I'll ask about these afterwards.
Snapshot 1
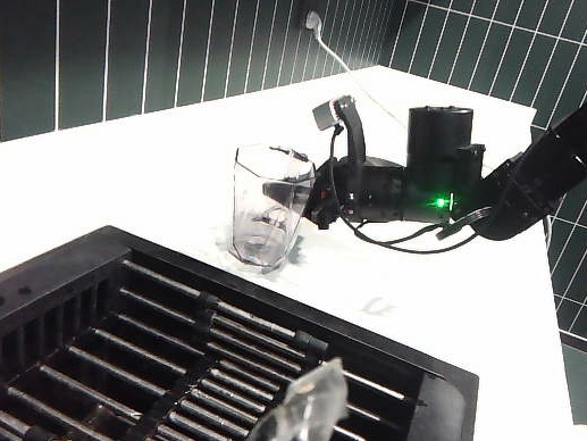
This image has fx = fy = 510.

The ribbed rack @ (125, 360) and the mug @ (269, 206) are 19.4 cm apart.
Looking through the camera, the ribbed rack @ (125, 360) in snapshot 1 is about 48.3 cm away.
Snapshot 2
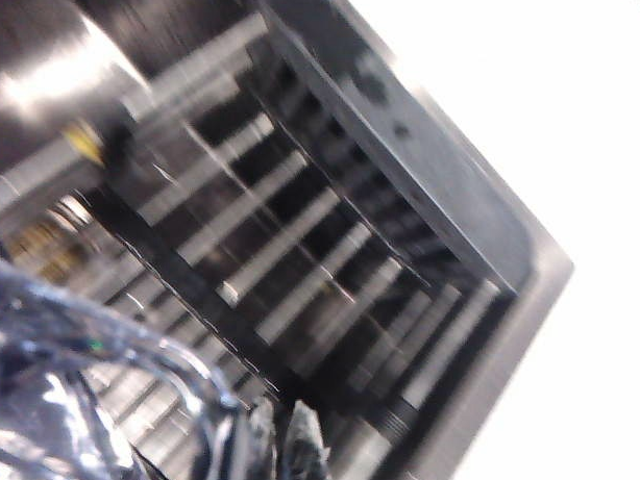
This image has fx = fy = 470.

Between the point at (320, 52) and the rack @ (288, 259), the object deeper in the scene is the rack @ (288, 259).
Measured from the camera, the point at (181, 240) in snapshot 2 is 26.8 cm away.
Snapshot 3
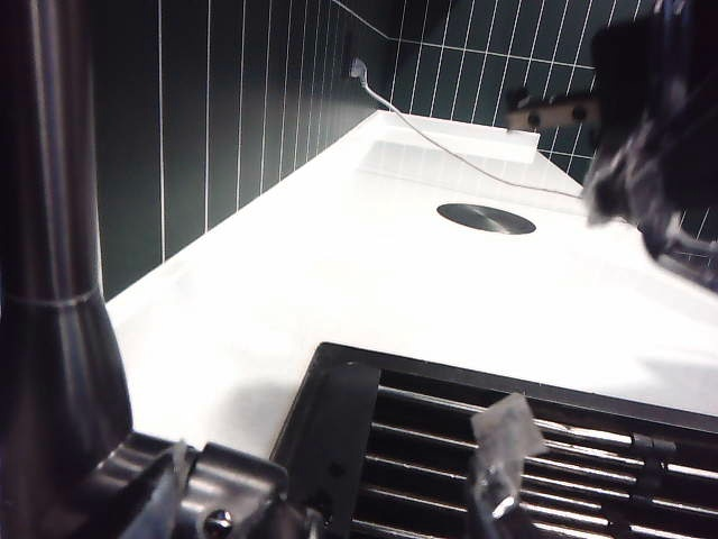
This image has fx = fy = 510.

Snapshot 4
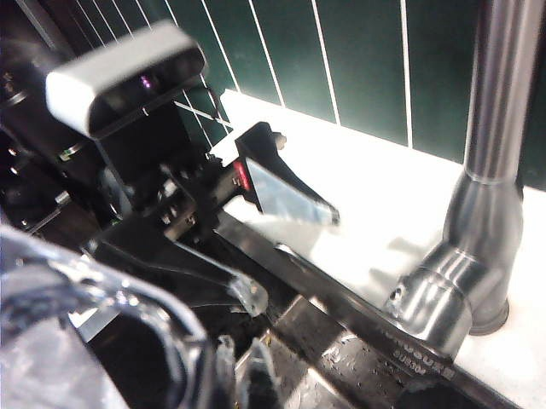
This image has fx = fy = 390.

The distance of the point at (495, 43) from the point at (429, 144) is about 17.9 cm.
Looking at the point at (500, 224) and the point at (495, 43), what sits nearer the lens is the point at (495, 43).
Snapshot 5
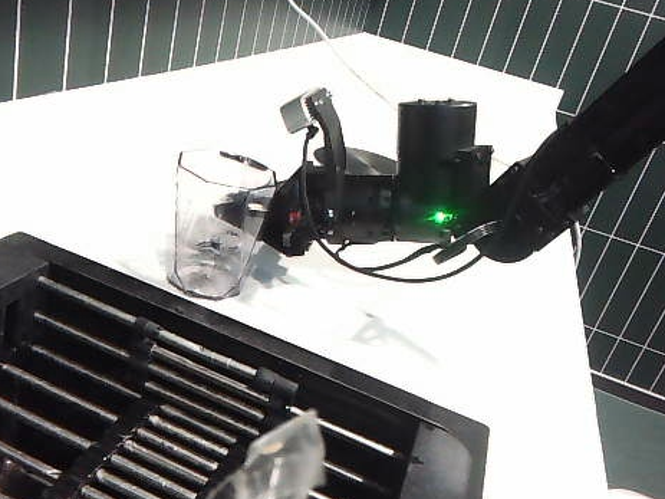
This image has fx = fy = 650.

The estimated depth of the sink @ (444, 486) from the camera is 38.9 cm.
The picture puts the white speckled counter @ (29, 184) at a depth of 61.6 cm.
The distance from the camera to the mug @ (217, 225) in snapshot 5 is 48.3 cm.
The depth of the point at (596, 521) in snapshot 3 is 36.7 cm.
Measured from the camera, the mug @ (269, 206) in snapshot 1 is 47.5 cm away.
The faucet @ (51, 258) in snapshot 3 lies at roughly 13.7 cm from the camera.
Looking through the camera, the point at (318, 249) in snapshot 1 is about 61.3 cm away.
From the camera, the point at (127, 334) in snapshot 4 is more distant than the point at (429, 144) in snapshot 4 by 7.6 cm.
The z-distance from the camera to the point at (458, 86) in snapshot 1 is 184.2 cm.
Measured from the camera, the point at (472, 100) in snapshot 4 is 15.9 cm away.
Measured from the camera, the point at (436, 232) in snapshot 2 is 26.9 cm away.
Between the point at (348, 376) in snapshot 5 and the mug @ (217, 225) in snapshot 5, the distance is 14.7 cm.
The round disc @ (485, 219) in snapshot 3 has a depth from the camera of 86.4 cm.
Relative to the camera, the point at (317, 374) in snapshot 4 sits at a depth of 47.2 cm.
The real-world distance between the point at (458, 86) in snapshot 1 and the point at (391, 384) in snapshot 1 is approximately 161.6 cm.
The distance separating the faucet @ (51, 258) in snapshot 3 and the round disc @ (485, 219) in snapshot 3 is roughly 78.5 cm.
